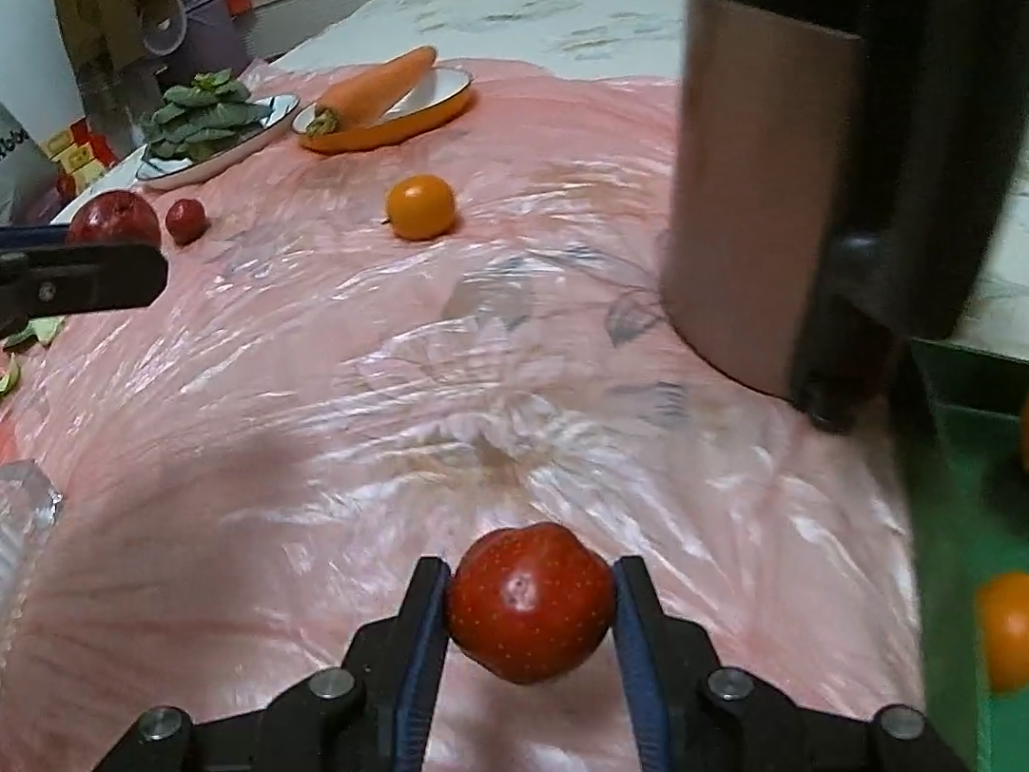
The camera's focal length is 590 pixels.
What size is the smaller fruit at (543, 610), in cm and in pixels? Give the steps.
Real span ≈ 3.0 cm
Opposite edges: (463, 555), (597, 647)
Span in the image = √((597 - 463)² + (647 - 555)²) = 163 px
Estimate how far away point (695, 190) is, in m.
0.21
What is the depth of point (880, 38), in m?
0.12
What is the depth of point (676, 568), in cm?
17.3
